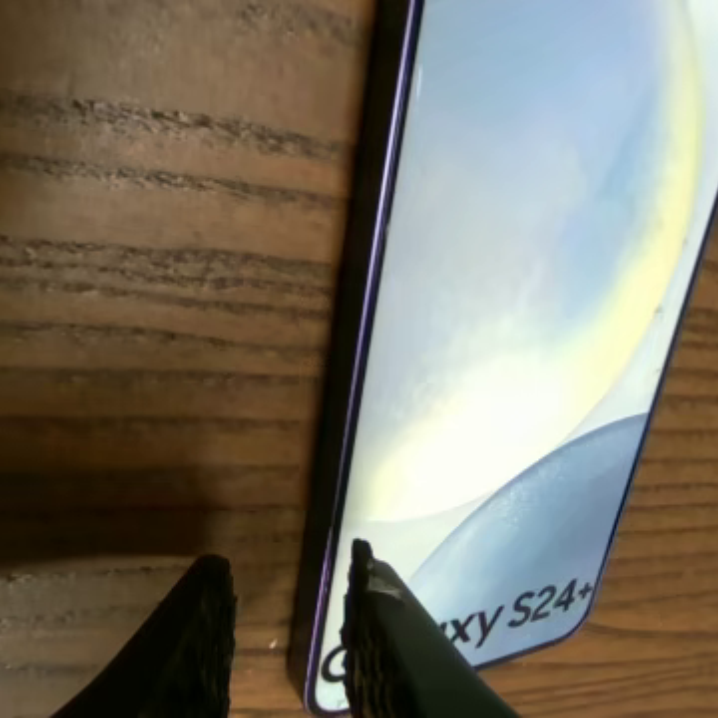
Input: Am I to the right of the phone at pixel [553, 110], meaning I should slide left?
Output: No.
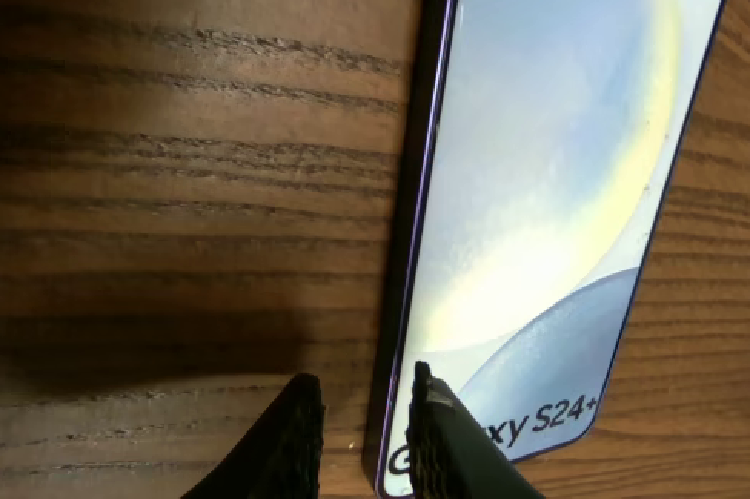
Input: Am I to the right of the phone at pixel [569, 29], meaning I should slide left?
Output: No.
